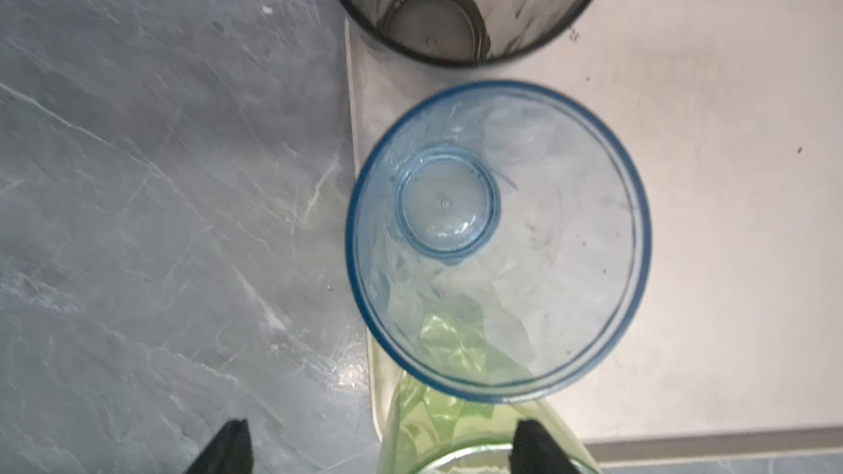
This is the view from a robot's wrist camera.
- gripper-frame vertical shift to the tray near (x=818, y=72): 3 centimeters up
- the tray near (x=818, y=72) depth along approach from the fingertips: 19 centimeters
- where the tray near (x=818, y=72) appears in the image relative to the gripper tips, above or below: above
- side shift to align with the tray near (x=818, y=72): 24 centimeters to the right
